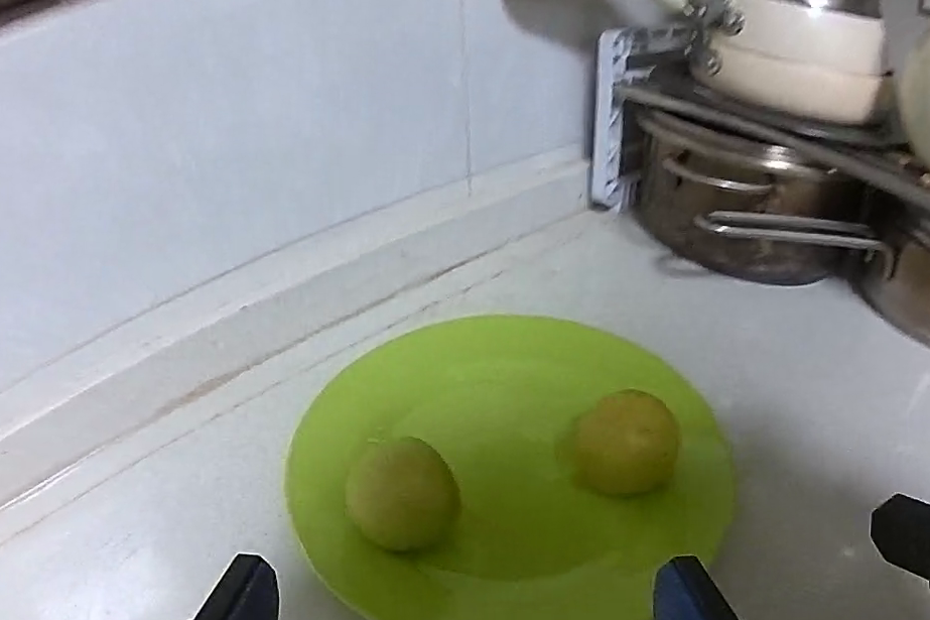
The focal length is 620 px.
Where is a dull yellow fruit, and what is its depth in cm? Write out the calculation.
Pixel: (402, 498)
Opposite edges: (361, 455), (443, 537)
Apparent span = sqrt((443 - 361)^2 + (537 - 455)^2) = 116 px
True span: about 5.0 cm
Depth = focal length * true span / apparent span = 620 * 5.0 / 116 = 26.7 cm
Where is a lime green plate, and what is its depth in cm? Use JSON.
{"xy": [548, 566], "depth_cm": 27.0}
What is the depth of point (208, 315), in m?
0.364
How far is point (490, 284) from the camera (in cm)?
45.6
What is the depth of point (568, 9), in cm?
42.6
